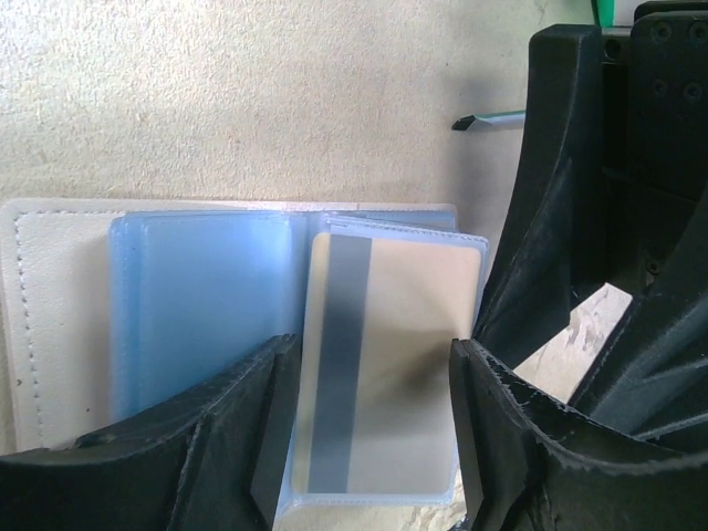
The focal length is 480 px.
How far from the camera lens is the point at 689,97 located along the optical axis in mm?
120

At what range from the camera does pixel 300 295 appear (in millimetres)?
139

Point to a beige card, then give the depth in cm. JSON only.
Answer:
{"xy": [410, 333], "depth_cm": 14.0}

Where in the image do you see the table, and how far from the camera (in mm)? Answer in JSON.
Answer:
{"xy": [199, 100], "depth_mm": 134}

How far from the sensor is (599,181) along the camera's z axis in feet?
0.49

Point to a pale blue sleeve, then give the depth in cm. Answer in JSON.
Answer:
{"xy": [199, 300], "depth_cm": 12.1}

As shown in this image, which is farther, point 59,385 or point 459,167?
point 459,167

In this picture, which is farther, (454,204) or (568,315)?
(454,204)

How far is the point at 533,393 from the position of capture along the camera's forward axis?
0.09 metres

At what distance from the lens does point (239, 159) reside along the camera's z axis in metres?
0.14

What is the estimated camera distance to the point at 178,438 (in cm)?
7.3

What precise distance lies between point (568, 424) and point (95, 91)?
0.411 feet

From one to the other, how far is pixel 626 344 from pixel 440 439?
0.214 feet

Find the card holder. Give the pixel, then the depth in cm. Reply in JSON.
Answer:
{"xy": [55, 321], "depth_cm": 11.6}

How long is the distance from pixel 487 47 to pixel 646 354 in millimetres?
165

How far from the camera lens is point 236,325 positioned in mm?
128

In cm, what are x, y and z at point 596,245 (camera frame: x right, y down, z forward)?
(8.7, -0.7, 16.2)

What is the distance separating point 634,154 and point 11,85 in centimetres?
16.4

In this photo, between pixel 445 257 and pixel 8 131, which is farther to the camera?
pixel 445 257

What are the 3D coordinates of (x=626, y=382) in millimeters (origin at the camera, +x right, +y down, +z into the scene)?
(71, 30, 116)

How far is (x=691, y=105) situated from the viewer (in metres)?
0.12
